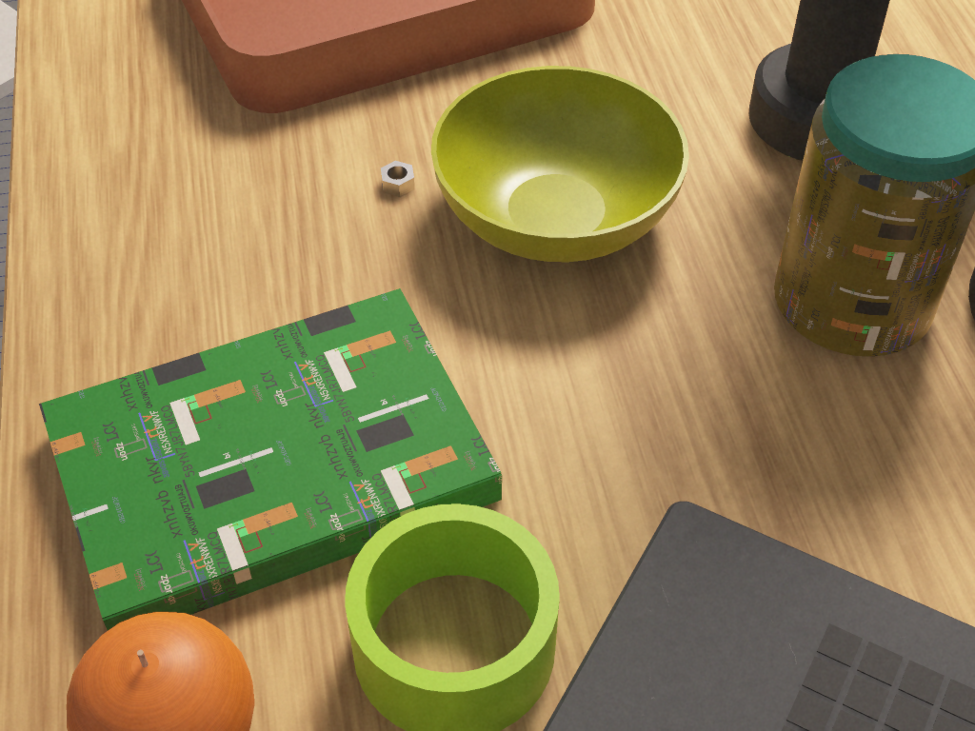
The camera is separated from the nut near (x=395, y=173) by 32.7in.
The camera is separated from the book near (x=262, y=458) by 26.5in.
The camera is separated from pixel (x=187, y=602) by 24.9in.
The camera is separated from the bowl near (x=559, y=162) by 32.9in.
